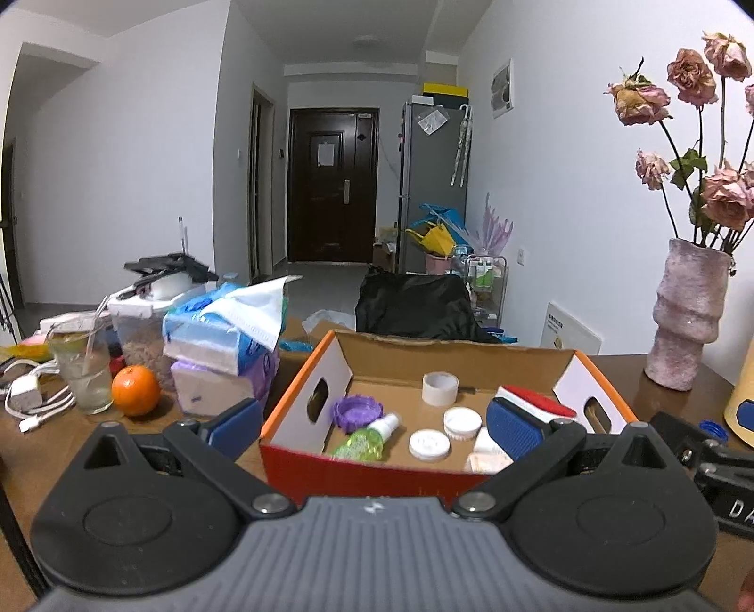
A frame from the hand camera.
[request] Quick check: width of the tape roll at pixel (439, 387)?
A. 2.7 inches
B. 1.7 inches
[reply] B.
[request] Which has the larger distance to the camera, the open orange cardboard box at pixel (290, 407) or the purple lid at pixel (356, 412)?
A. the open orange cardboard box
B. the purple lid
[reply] B.
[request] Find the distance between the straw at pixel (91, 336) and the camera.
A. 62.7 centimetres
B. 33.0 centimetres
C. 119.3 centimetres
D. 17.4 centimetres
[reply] B.
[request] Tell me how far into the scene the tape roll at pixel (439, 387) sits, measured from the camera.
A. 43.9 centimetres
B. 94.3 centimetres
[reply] A.
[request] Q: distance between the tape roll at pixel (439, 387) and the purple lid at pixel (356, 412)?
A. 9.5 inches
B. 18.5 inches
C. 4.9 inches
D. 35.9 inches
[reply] C.
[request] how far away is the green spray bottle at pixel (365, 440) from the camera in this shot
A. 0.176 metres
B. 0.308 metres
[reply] B.
